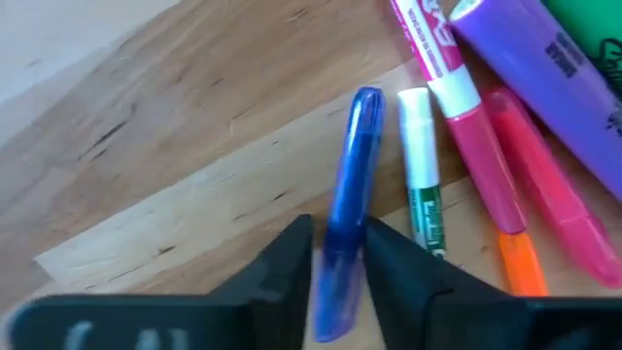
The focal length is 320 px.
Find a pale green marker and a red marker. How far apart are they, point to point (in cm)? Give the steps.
Pale green marker: pixel (418, 137), depth ≈ 8.7 cm
Red marker: pixel (480, 151), depth ≈ 9.0 cm
Gap in the image plane ≈ 1.9 cm
Depth gap = 9.0 − 8.7 = 0.3 cm
Straight-line distance = √(gap in the image plane² + depth gap²) = √(1.9² + 0.3²) = 1.9 cm
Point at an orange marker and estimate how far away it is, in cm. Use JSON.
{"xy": [526, 276], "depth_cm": 11.1}
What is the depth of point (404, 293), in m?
0.070
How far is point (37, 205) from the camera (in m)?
0.098
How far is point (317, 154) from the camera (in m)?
0.100
